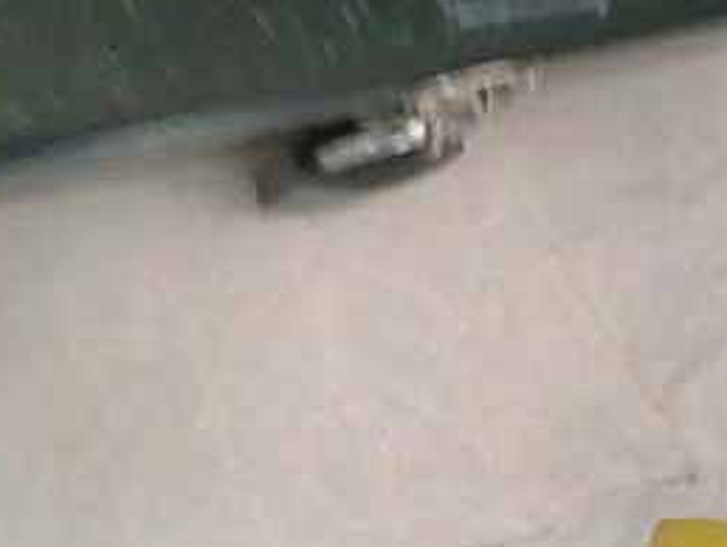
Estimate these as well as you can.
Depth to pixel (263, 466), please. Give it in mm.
220 mm
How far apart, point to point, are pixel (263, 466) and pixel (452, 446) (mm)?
40 mm
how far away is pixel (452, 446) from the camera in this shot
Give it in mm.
233 mm
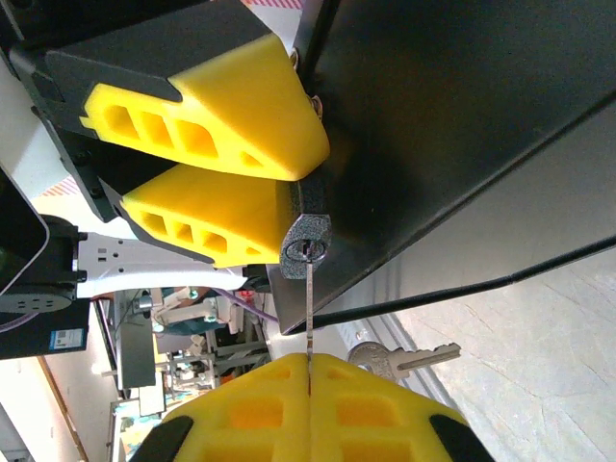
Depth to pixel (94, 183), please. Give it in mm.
140 mm
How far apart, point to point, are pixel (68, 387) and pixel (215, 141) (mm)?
4774 mm
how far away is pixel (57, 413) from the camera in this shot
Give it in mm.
3583 mm
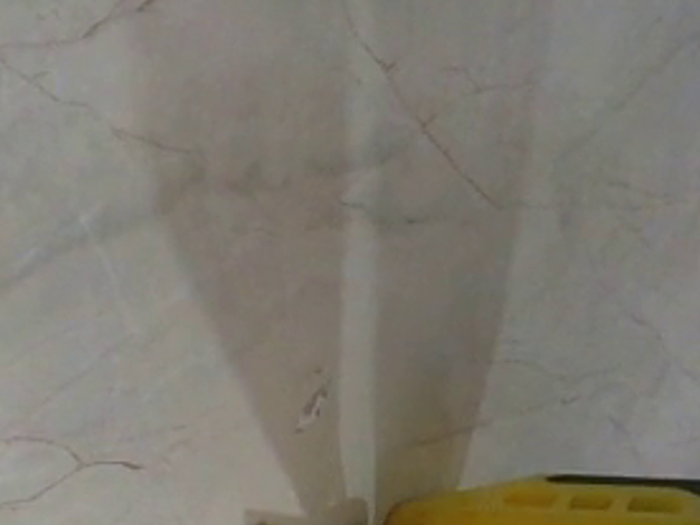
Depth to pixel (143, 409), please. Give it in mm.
152 mm
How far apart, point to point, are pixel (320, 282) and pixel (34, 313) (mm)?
55 mm
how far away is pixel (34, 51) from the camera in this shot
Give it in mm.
123 mm
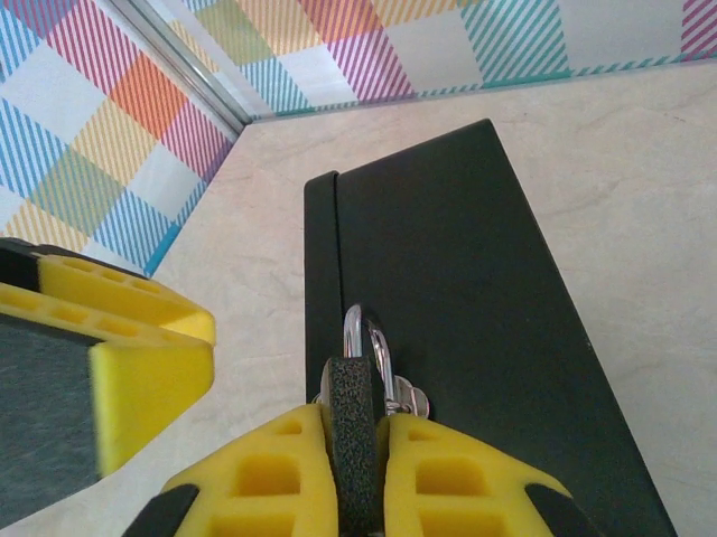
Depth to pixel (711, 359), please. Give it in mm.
246 mm
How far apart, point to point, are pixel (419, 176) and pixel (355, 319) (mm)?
90 mm
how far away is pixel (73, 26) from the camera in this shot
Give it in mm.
557 mm
